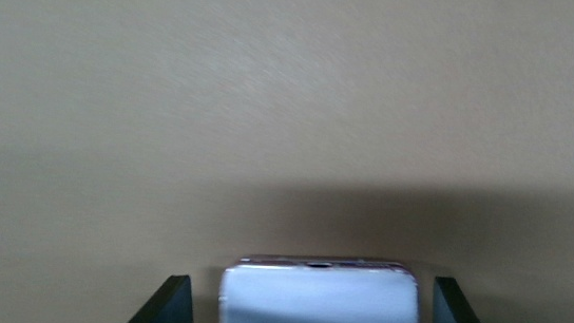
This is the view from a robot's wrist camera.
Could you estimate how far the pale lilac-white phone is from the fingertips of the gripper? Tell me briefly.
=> Around 22 millimetres to the pale lilac-white phone.
